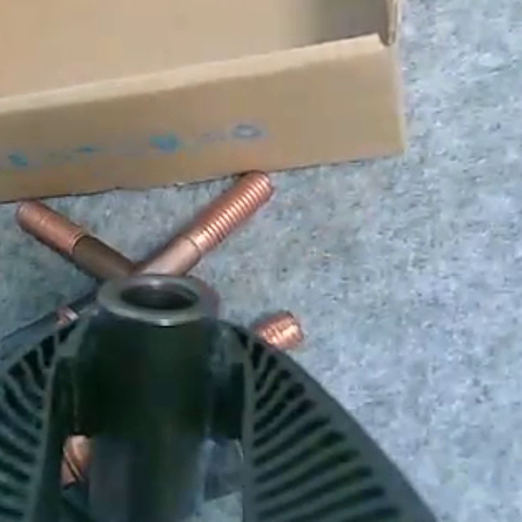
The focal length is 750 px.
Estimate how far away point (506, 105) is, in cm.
20.2
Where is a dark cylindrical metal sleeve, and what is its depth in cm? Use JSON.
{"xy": [152, 333], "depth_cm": 11.0}
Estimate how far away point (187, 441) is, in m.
0.12
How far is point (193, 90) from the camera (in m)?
0.18
